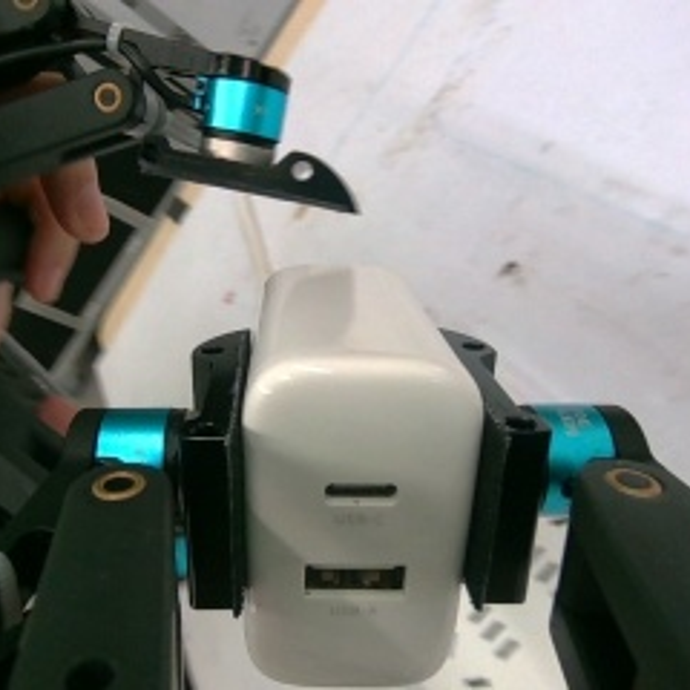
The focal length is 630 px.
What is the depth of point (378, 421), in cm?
7.7
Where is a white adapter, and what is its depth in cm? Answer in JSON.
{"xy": [363, 403], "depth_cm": 7.6}
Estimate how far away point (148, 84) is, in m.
0.13
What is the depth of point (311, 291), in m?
0.10
